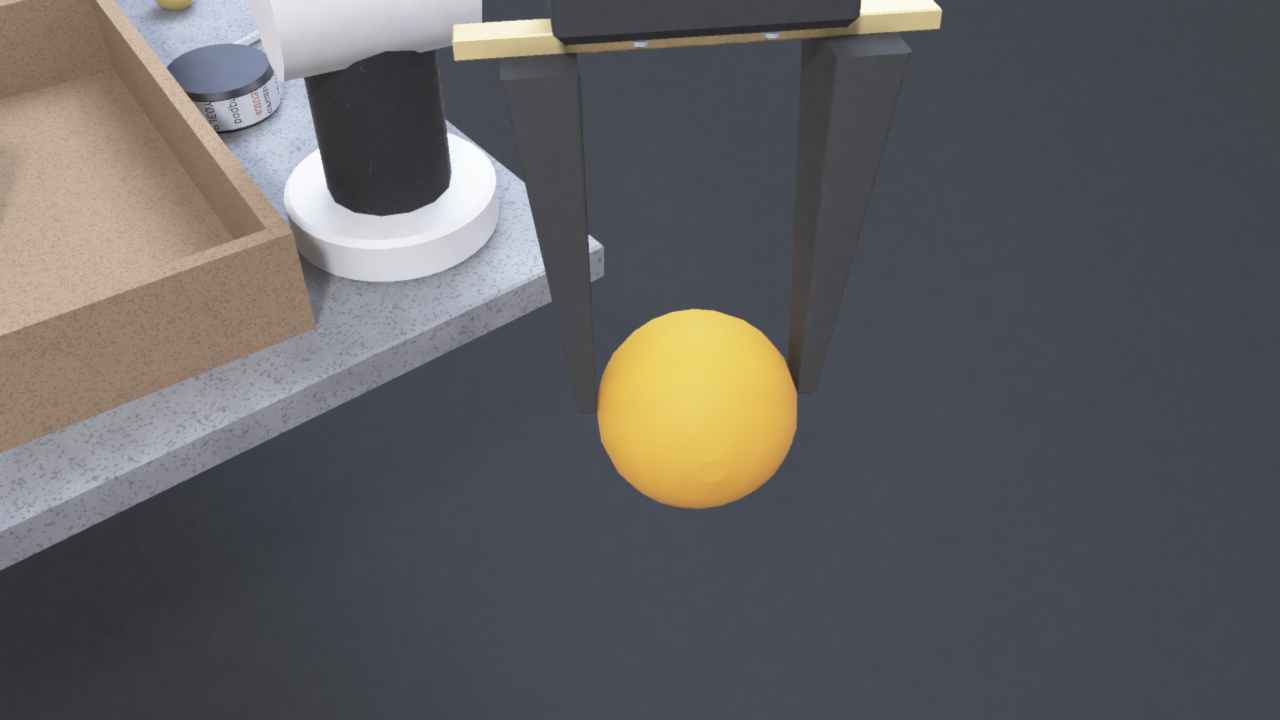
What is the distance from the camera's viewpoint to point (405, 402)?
1.566 meters

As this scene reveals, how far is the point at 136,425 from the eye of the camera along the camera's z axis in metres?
0.645

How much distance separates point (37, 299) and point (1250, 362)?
1.581 meters

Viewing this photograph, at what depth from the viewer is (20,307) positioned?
713 millimetres

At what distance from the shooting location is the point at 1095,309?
1731 millimetres

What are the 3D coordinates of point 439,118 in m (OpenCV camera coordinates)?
(-0.128, -0.155, 0.721)

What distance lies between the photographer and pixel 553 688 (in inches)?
49.18

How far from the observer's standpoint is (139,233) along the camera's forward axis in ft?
2.526

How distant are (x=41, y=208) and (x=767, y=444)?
0.647 m

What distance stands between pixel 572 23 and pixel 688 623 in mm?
1108

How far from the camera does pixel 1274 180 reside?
199.2cm

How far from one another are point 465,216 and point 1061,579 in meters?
0.956

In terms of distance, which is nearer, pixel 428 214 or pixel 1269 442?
pixel 428 214

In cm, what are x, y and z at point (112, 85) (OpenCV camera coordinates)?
(-42.6, -22.2, 91.1)

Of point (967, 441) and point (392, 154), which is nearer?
point (392, 154)

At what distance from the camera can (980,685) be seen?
1.259m

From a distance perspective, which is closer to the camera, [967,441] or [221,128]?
[221,128]
